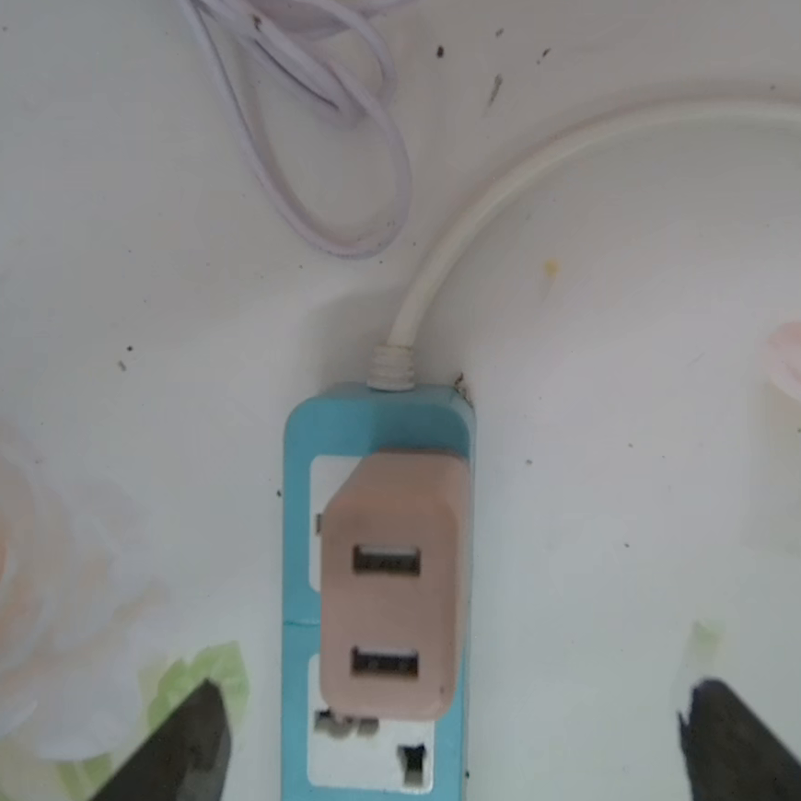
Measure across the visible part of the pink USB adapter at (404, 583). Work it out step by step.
Real size ≈ 2.8 cm
Endpoints: (319, 581), (466, 585)
Size in pixels = √((466 - 319)² + (585 - 581)²) = 147 px
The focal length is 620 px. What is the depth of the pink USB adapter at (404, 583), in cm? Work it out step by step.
Depth = focal length · real size / size in pixels = 620 · 2.8 / 147 = 11.8 cm
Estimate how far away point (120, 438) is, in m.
0.198
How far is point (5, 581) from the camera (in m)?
0.203
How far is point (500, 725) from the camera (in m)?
0.194
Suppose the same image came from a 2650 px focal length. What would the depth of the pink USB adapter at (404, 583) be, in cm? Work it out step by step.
Depth = focal length · real size / size in pixels = 2650 · 2.8 / 147 = 50.5 cm
